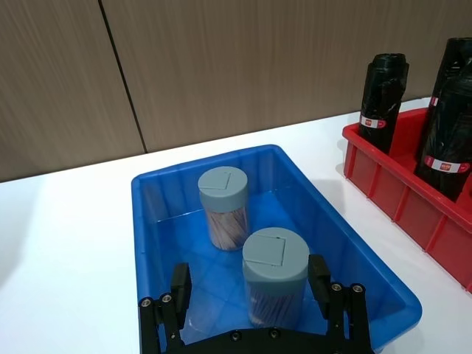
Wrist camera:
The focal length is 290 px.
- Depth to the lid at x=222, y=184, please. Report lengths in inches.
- 10.9 inches
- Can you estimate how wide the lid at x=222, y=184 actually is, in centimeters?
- 4.5 centimeters
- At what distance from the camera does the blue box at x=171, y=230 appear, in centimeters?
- 34.2 centimeters
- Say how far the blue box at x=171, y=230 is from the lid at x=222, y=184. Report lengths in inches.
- 4.2 inches
